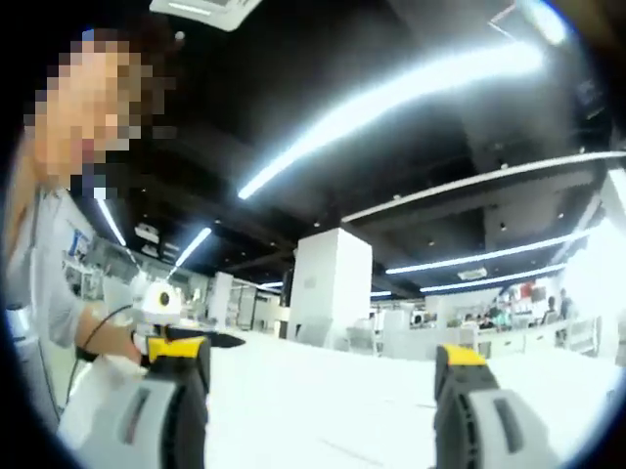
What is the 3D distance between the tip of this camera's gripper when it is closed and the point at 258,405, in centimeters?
29.9

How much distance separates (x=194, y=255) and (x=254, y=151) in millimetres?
4248

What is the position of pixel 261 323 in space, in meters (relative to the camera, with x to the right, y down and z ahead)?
(-1.655, 2.008, 5.257)

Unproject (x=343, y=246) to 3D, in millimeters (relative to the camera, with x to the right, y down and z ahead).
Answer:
(364, -73, 3381)

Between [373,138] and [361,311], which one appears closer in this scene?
[373,138]

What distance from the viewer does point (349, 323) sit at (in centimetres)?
301.2

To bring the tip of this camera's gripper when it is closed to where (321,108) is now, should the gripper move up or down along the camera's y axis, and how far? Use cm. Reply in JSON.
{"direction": "up", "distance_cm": 153.6}

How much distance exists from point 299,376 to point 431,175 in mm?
2767

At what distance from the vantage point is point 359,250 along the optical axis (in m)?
3.651

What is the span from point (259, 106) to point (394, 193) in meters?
2.162

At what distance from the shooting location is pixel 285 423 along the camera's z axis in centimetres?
23.0

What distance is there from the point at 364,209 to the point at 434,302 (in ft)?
15.242

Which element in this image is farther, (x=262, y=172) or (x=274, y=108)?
(x=262, y=172)

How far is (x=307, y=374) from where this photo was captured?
1.878 feet

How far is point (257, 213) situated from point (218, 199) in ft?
2.582

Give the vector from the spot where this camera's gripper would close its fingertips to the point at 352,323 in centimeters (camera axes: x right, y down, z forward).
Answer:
(46.7, 107.5, 290.4)

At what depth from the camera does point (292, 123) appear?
1.952m

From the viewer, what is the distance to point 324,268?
3273 mm

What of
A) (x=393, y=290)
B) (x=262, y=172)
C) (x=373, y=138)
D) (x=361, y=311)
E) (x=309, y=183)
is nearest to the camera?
(x=373, y=138)

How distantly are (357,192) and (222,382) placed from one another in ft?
9.532

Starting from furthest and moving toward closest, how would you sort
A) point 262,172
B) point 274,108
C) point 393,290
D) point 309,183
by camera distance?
point 393,290, point 309,183, point 262,172, point 274,108

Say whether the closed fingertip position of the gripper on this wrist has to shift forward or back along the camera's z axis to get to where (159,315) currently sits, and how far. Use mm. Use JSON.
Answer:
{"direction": "forward", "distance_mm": 111}

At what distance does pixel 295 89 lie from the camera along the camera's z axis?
157.2 cm

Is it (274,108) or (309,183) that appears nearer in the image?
(274,108)

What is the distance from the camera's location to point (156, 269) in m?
4.724

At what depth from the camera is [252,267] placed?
550.0 centimetres

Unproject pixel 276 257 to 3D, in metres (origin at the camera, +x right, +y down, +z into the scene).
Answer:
(-1.115, 0.156, 4.975)
